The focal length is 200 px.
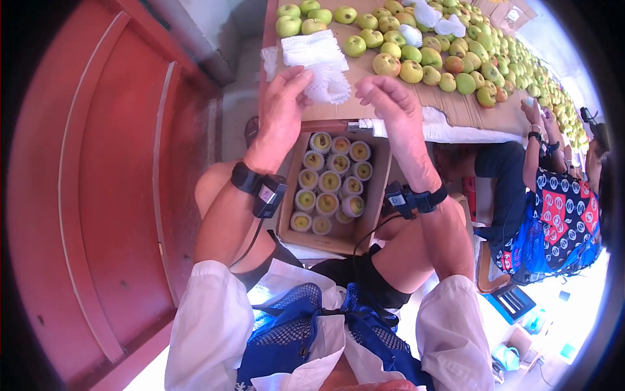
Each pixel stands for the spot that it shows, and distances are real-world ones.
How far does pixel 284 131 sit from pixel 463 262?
0.365 metres

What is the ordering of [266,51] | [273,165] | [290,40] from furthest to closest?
[266,51] > [290,40] > [273,165]

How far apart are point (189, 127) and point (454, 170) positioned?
111.9 centimetres

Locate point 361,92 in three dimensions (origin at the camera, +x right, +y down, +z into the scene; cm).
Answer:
(7.1, -15.2, 24.2)

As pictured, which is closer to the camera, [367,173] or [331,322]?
[331,322]

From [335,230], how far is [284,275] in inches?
14.29

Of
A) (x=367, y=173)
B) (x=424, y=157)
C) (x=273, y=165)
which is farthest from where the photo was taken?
(x=367, y=173)

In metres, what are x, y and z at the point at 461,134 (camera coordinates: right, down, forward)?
(0.392, -0.178, 0.388)

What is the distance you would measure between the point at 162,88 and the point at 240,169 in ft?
1.650

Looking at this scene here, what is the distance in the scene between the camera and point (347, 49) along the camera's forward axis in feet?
1.187

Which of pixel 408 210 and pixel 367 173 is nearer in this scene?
pixel 408 210

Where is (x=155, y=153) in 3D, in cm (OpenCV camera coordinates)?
(-44.1, -13.9, 43.0)

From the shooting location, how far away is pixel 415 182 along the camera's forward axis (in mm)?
266

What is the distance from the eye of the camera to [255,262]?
408 millimetres

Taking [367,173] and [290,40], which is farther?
[367,173]

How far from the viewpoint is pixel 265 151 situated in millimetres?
279

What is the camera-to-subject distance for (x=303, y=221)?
724mm

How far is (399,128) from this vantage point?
222 mm

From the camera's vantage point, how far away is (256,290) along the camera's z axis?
1.384ft

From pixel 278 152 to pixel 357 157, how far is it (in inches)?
18.73

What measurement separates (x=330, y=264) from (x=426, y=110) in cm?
49.0

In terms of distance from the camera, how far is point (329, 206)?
2.329ft

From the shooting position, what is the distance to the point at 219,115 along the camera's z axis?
2.617 ft
